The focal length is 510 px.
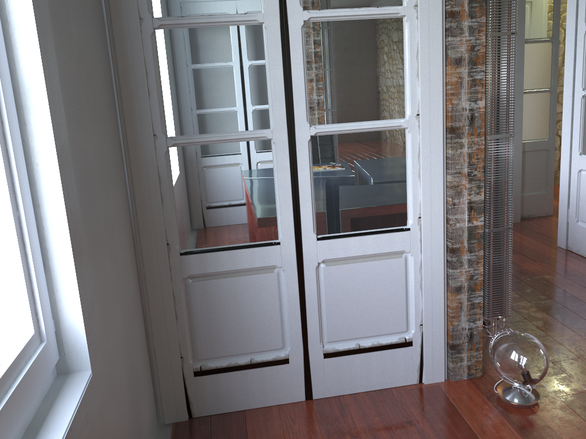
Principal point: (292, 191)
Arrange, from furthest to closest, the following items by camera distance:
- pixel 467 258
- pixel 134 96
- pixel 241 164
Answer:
pixel 467 258 → pixel 241 164 → pixel 134 96

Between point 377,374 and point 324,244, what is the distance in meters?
0.65

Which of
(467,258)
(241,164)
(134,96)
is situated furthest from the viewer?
(467,258)

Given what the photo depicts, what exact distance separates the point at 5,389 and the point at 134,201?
103 centimetres

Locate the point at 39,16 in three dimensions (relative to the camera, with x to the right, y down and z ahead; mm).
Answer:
(-546, -377, 1093)

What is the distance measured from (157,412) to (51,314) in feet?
3.62

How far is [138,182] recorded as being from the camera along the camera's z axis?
6.26ft

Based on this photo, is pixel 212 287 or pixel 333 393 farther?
pixel 333 393

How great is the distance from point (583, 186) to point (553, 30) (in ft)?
5.29

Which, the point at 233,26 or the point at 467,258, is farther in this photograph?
the point at 467,258

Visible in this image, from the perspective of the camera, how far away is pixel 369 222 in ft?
6.91

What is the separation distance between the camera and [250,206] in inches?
79.3

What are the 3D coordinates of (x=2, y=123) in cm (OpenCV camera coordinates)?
(-61, -14, 106)

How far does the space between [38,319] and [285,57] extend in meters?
1.23

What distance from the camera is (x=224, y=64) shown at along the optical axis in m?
1.90

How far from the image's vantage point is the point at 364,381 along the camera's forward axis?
2.23 metres

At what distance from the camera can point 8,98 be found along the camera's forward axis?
107cm

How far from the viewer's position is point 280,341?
2.14 metres

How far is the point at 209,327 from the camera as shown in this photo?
82.0 inches

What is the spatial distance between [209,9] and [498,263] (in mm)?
1561

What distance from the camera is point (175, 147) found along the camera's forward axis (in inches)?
75.9

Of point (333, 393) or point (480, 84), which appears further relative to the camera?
point (333, 393)

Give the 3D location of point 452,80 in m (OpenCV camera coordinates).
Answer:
(0.63, -0.44, 2.00)
